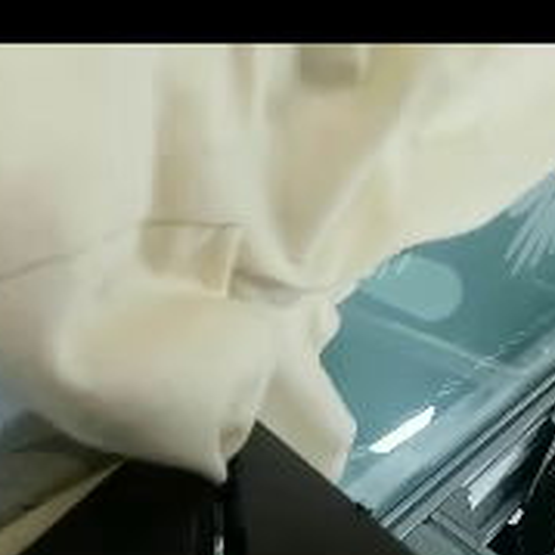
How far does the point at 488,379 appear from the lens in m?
0.414

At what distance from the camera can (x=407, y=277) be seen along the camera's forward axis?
26.8cm

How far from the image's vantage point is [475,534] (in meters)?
0.412

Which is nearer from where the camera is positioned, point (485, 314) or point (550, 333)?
point (485, 314)

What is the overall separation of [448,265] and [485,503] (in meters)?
0.311

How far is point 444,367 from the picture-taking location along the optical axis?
348mm

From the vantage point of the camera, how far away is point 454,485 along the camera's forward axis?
0.431m

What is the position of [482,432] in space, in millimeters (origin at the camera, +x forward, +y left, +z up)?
(457, -124, -94)

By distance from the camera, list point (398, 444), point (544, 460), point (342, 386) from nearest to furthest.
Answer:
point (342, 386) < point (398, 444) < point (544, 460)

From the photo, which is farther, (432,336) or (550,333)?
(550,333)

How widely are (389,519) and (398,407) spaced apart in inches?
3.90

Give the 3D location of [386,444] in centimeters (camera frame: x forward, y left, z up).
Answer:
(33.9, -4.9, -7.6)

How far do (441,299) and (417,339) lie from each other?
0.019m

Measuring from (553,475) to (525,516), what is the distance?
0.134ft

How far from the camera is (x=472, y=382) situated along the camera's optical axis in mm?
394

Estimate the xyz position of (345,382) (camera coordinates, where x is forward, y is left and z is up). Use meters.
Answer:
(0.272, -0.025, -0.038)

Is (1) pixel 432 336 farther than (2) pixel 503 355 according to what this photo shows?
No

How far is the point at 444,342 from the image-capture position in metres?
0.331

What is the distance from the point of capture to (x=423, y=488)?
16.31 inches

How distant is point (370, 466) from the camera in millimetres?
338

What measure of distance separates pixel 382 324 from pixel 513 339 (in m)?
0.165

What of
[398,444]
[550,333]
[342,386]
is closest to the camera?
[342,386]

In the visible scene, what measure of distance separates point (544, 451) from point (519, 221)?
334mm
